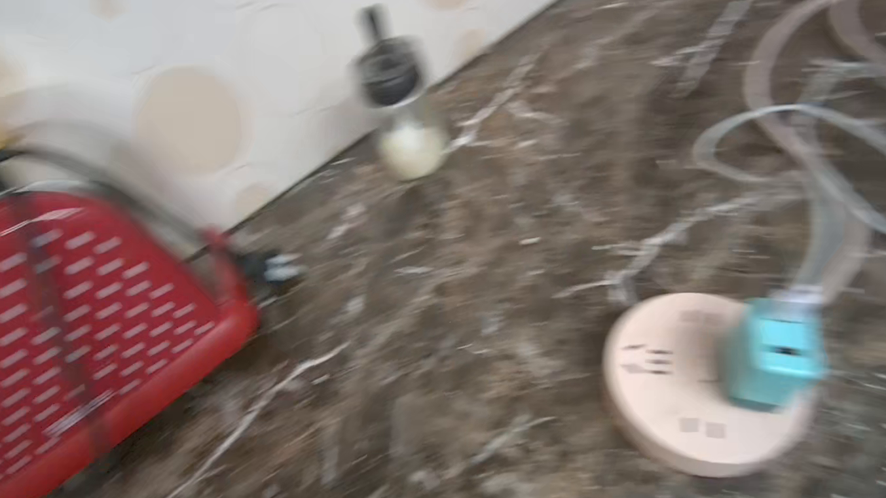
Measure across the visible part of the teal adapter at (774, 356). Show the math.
Real size ≈ 5.7 cm
Edge pixels: (774, 300), (774, 410)
Apparent size = 410 − 300 = 110 px
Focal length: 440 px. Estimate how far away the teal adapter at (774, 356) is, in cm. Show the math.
Depth = focal length × real size ÷ apparent size = 440 × 5.7 ÷ 110 = 22.8 cm
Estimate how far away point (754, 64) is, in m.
0.42
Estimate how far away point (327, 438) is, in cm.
33.4
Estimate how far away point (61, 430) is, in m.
0.34
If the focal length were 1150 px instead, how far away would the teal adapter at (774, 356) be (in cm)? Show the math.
Depth = focal length × real size ÷ apparent size = 1150 × 5.7 ÷ 110 = 59.6 cm
